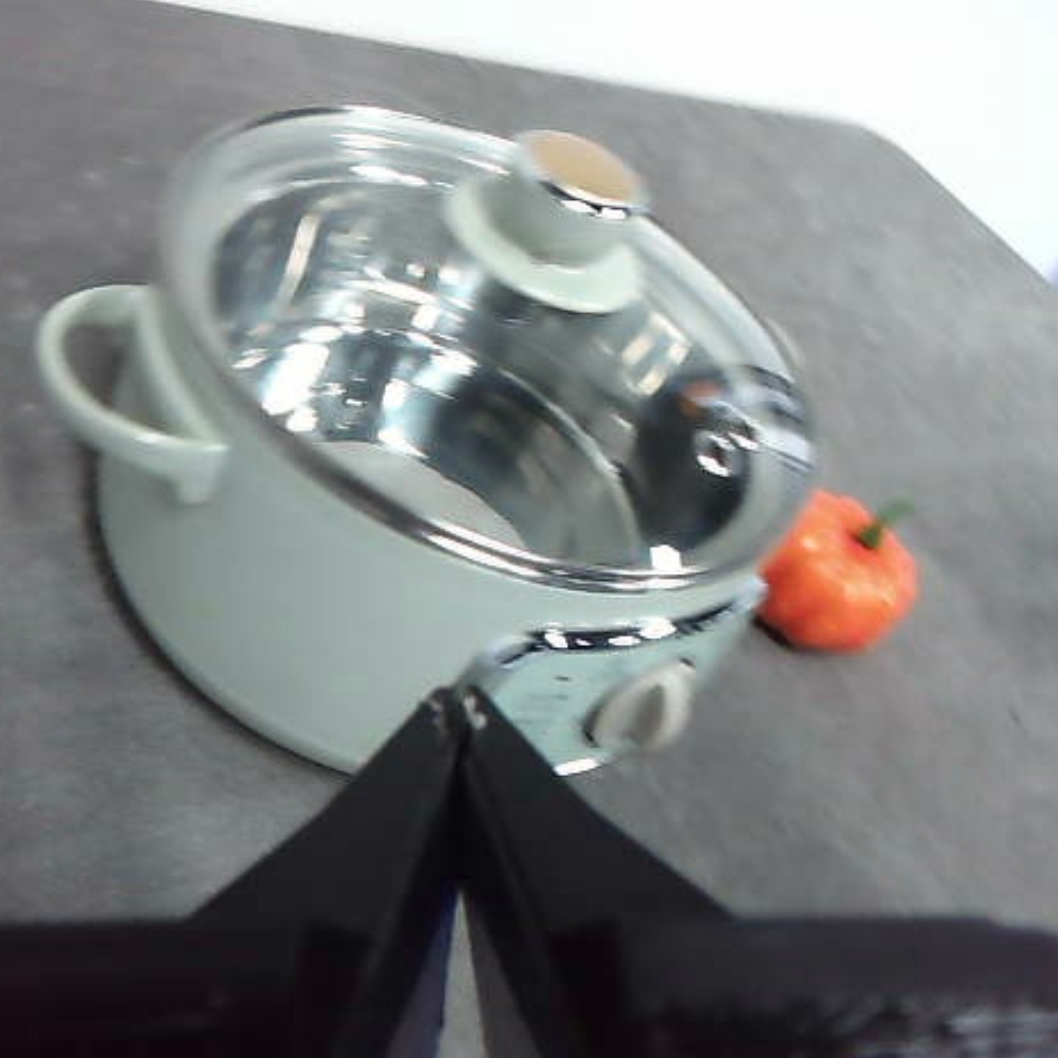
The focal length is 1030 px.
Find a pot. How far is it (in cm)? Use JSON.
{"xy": [436, 429], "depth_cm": 48.7}
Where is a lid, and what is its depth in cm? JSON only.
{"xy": [418, 352], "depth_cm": 46.6}
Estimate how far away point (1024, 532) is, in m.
0.67
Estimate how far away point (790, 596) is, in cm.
48.9
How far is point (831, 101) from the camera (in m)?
1.12
